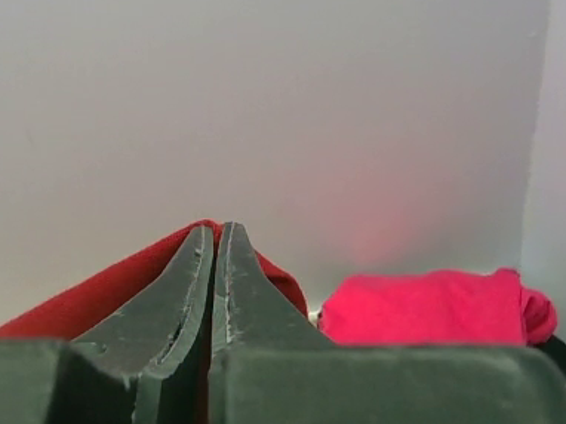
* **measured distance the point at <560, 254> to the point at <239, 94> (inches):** 16.5
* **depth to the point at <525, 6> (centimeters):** 55.1
